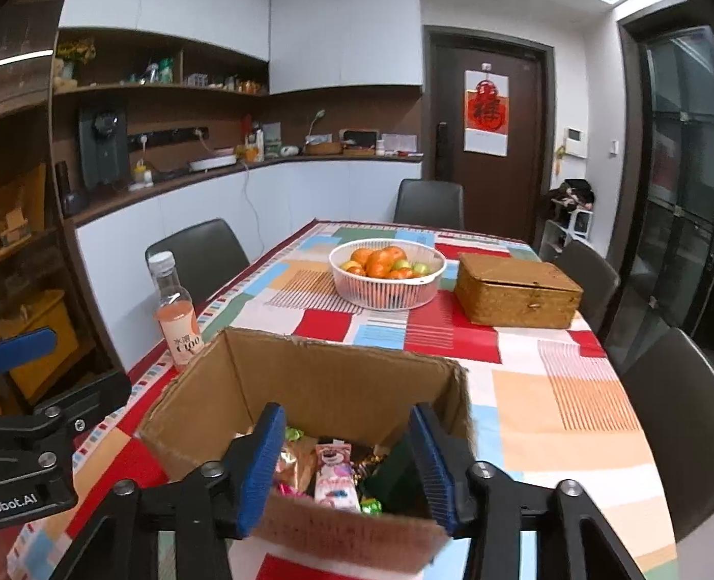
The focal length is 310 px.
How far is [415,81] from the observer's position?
5.254 ft

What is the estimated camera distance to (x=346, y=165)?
1941mm

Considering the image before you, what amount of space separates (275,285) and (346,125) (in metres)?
1.817

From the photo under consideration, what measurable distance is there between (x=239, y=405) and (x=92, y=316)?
923mm

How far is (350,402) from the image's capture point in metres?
0.294

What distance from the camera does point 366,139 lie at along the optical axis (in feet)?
6.737

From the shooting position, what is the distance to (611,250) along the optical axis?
1.450 metres

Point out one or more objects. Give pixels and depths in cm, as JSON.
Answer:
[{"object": "open cardboard box", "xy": [322, 382], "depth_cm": 29.1}, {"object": "dark green pack", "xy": [393, 476], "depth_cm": 24.8}, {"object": "pink snack packet", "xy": [335, 476], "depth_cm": 24.8}]

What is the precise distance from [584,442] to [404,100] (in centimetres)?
223.5

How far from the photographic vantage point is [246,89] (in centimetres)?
177.3

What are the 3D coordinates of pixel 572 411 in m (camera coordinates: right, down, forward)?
(0.324, 0.169, 0.362)

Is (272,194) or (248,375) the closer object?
(248,375)

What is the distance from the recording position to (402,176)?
190.1cm

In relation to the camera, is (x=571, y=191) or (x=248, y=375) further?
(x=571, y=191)

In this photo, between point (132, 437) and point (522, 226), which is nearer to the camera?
point (132, 437)

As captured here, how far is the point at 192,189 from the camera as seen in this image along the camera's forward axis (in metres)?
1.175

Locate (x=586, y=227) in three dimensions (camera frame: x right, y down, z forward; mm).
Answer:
(1571, -480, 1711)

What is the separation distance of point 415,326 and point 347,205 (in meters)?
1.626
